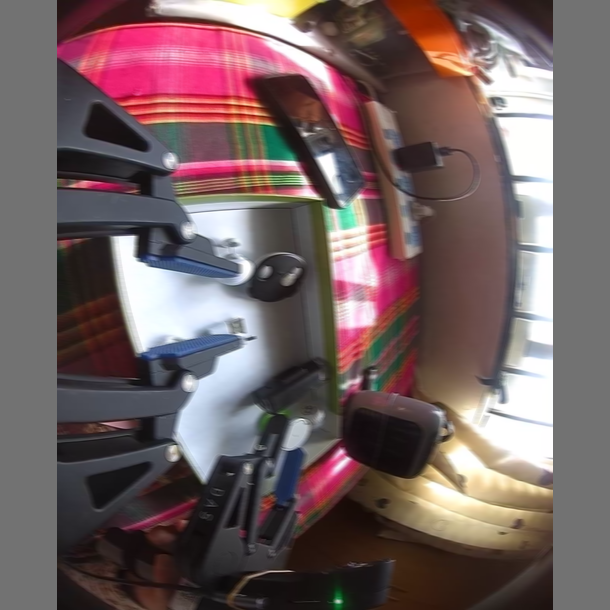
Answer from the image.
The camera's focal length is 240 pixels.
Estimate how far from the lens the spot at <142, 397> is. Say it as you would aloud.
Five centimetres
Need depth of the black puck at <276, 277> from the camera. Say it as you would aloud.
Seventeen centimetres
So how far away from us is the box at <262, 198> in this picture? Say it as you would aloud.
Fourteen centimetres
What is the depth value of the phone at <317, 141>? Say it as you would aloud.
Nineteen centimetres
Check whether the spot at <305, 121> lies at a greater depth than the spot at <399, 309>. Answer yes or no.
No
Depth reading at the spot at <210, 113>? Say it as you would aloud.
Thirteen centimetres
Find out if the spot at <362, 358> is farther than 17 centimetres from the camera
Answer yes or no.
Yes
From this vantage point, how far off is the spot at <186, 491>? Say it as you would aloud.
Fifteen centimetres
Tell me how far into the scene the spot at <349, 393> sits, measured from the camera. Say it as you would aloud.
Twenty-nine centimetres
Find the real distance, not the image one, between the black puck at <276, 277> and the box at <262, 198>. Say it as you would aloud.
Six centimetres
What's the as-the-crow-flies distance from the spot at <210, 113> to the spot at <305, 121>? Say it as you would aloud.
Nine centimetres
